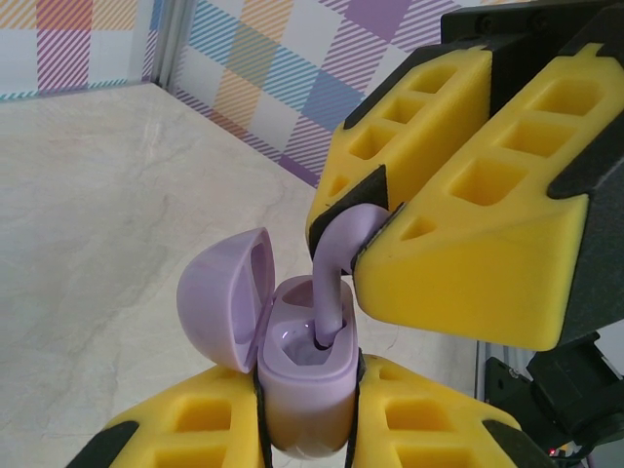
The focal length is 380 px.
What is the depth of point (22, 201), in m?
0.395
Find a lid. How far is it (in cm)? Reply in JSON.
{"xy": [226, 287], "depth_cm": 6.9}
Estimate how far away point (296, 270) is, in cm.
49.6
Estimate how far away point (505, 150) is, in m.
0.069
